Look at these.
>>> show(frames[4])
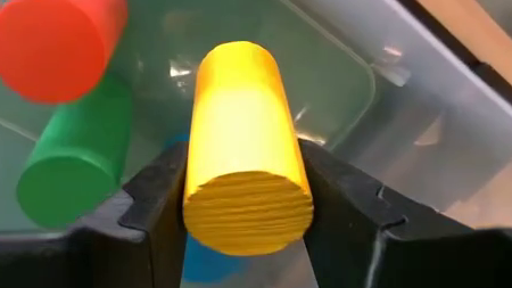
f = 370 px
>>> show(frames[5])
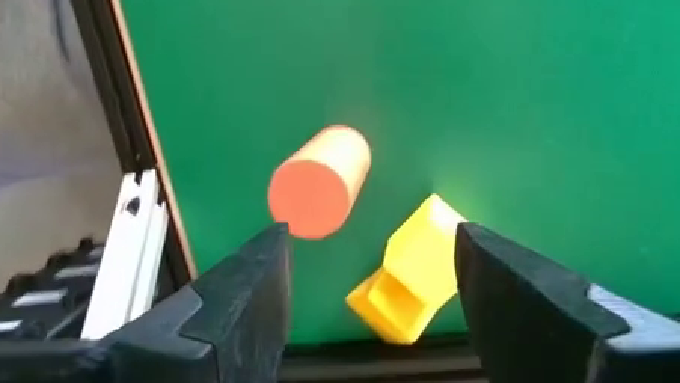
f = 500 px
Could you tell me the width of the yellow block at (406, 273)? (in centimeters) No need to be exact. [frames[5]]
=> 4
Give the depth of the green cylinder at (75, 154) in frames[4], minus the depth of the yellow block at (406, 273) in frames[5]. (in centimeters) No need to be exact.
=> -9
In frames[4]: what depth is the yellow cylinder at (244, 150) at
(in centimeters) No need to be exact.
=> 8
